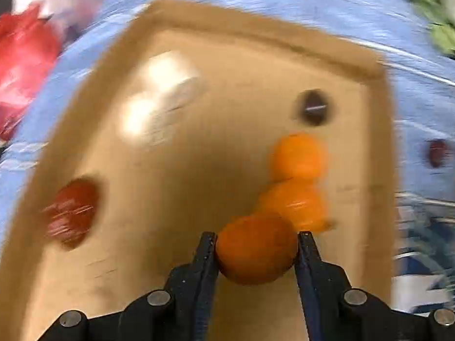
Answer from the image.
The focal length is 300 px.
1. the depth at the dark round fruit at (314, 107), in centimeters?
20.4 centimeters or so.
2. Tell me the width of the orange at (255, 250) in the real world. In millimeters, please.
I'd say 31 millimeters.
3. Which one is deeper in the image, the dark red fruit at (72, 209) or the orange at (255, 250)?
The dark red fruit, by depth.
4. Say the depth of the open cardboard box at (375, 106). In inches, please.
Looks like 8.8 inches.
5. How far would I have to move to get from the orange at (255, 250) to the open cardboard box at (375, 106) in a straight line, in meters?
About 0.172 meters, straight-line.
